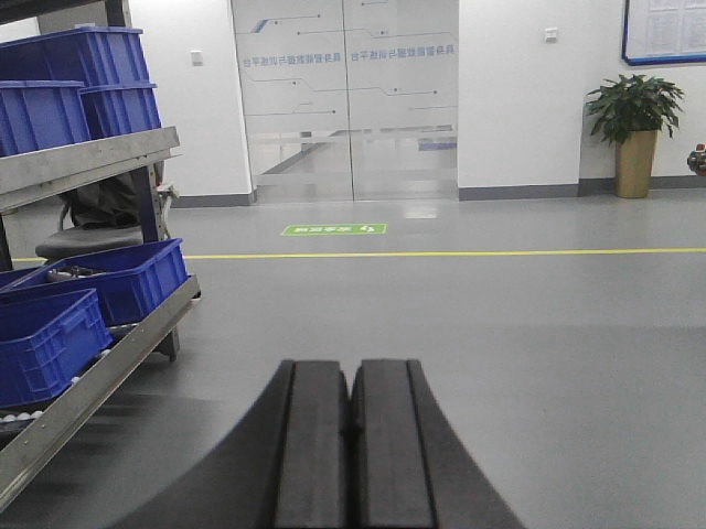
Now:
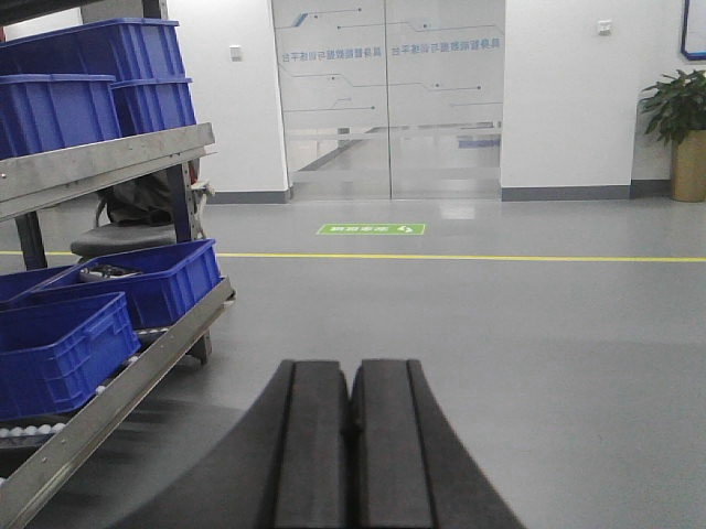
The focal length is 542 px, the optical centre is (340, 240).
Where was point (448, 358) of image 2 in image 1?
[408, 347]
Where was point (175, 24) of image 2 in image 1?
[140, 32]
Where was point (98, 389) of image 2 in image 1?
[73, 379]
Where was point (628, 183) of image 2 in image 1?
[576, 182]
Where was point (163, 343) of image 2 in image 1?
[134, 337]
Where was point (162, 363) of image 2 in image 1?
[134, 356]
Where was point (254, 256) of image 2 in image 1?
[220, 257]
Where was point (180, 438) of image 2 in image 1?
[152, 429]
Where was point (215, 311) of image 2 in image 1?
[183, 307]
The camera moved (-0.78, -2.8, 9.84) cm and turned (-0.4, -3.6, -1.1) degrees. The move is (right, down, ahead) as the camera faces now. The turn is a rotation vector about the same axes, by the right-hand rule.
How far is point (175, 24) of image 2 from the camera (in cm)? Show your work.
Match in image 1: (140, 32)
Lens distortion: small
Without the rotation = (140, 32) rotated by (0.4, 3.6, 1.1) degrees = (181, 29)
Parallax in x = 181 - 175 = 6 px, too small to triangulate
Depth by eye ~ 163.9 cm
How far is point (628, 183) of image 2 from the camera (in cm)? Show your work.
Match in image 1: (576, 182)
Lens distortion: small
Without the rotation = (576, 182) rotated by (0.4, 3.6, 1.1) degrees = (619, 181)
Parallax in x = 619 - 628 = -9 px, too small to triangulate
Depth by eye ~ 406.7 cm
